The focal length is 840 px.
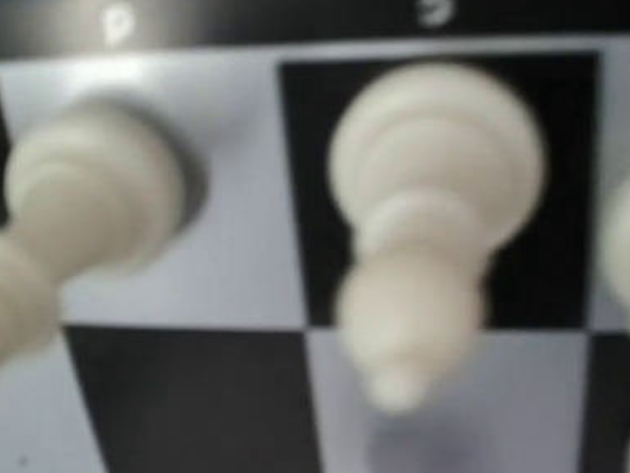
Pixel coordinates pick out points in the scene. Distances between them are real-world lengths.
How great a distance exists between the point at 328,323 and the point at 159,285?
0.79 inches

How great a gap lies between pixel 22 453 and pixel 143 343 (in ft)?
0.104

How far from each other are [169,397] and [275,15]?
51 mm

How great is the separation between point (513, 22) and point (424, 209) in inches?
0.93

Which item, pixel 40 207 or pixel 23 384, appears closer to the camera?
pixel 40 207

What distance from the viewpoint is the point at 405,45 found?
78 mm

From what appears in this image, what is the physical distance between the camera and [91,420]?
11.1 centimetres

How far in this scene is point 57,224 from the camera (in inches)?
3.02

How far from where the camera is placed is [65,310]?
0.102m

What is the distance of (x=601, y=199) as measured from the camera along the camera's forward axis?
0.267 feet

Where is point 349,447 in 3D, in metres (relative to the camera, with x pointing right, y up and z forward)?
(0.004, -0.026, 0.104)

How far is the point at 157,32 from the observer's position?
0.271ft

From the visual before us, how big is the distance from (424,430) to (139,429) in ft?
0.123

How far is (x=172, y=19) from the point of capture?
0.267 feet

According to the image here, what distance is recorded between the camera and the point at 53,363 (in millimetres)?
107

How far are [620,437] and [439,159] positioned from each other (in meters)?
0.046

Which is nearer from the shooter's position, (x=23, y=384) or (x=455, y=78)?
(x=455, y=78)

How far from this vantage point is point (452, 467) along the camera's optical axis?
10.3 centimetres

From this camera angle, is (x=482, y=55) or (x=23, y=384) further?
(x=23, y=384)

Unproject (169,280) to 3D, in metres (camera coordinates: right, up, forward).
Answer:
(-0.017, -0.005, 0.097)

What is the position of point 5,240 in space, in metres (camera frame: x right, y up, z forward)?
(-0.026, 0.000, 0.069)
